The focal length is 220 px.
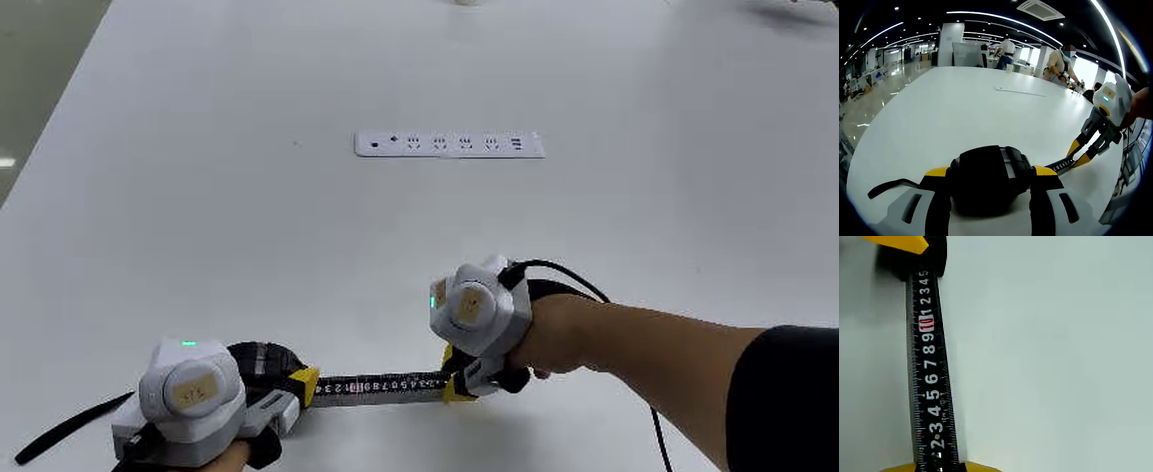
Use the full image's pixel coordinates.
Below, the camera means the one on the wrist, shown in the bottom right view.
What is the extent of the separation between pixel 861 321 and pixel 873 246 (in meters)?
0.097

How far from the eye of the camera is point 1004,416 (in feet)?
0.485

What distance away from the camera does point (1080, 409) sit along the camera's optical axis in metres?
0.160

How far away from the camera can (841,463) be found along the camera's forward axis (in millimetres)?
110

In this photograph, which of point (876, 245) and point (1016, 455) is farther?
point (876, 245)

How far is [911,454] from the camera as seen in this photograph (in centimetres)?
12.5

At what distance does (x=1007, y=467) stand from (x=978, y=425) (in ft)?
0.123

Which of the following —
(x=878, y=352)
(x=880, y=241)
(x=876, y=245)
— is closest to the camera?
(x=880, y=241)

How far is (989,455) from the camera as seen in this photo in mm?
137

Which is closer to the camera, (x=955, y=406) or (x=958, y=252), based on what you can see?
(x=955, y=406)

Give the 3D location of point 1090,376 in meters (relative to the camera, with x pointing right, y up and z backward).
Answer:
(0.082, -0.018, -0.172)

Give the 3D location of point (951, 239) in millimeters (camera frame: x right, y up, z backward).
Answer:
(-41, 120, -201)

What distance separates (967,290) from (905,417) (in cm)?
11.5

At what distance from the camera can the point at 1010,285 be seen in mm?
189

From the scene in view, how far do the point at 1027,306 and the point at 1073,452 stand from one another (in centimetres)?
12.5

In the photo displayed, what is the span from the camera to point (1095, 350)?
0.597 ft

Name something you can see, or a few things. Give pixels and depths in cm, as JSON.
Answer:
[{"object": "blade", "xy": [927, 383], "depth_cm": 11.5}]

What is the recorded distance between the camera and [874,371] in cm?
14.0
